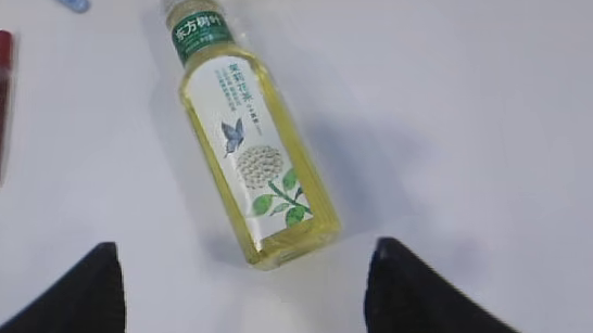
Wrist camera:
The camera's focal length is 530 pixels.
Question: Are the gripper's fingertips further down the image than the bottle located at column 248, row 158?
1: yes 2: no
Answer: 1

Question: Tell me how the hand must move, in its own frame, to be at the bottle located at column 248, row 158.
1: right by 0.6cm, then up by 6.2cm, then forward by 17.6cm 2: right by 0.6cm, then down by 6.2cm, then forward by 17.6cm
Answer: 2

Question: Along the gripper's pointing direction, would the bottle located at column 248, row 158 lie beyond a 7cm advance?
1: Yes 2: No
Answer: 1

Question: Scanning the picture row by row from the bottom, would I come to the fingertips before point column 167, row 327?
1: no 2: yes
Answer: 1

